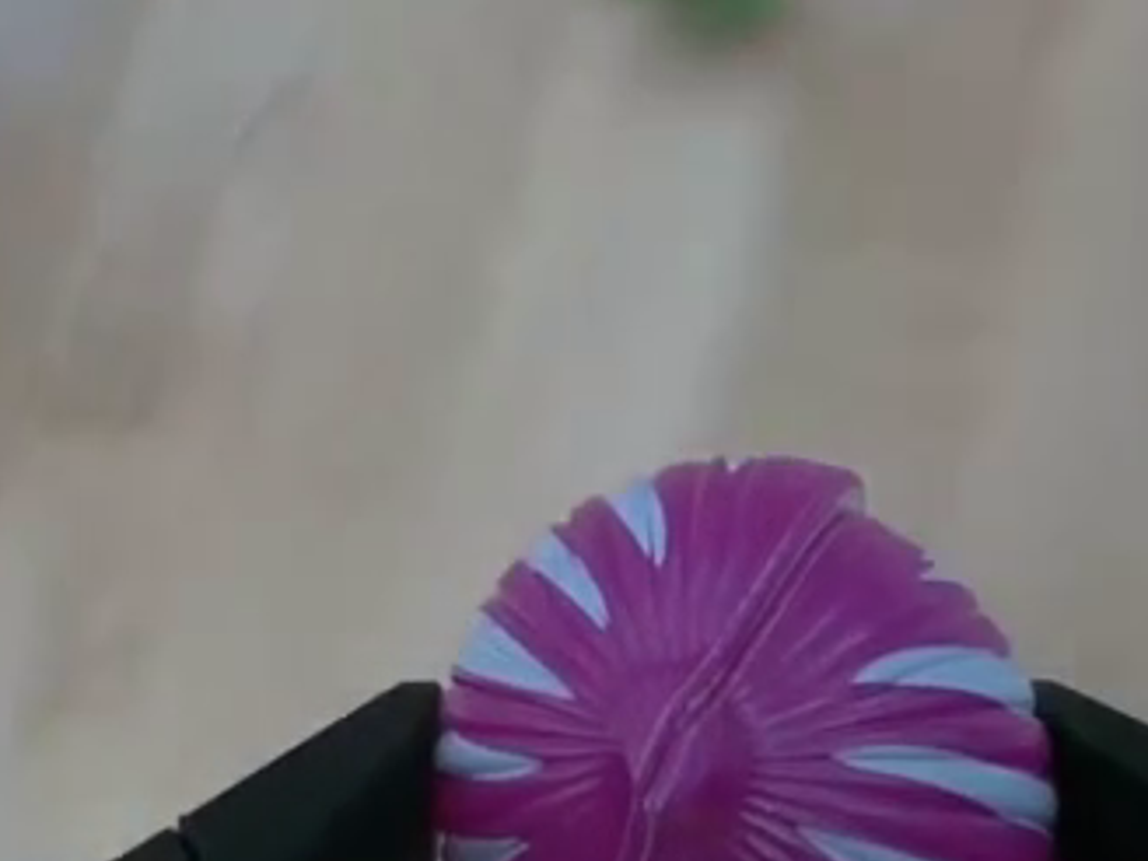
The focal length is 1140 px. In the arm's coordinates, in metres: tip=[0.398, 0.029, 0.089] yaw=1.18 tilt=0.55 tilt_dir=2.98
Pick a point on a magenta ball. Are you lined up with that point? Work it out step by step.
Magenta ball: at (747, 775)
Going straight down, the gripper lands at: (740, 744)
Offset right in the image ≈ 0.001 m
Offset up in the image ≈ -0.003 m
Image right, in the arm's axes = (cos(yaw), sin(yaw)) = (cos(1.18), sin(1.18)) = (0.381, 0.925)
Image up, in the arm's axes = (-sin(yaw), cos(yaw)) = (-0.925, 0.381)
Move = offset right · image right + offset up · image up = 0.001 · (0.381, 0.925) + (-0.003) · (-0.925, 0.381) = (0.003, 0.000) m
Goal = tip + move = (0.398, 0.029) + (0.003, 0.000) = (0.401, 0.029) m
Length of the move = √(0.003² + 0.000²) = 0.003 m
Lined up (within 0.02 m)? 0.003 < 0.02, so yes
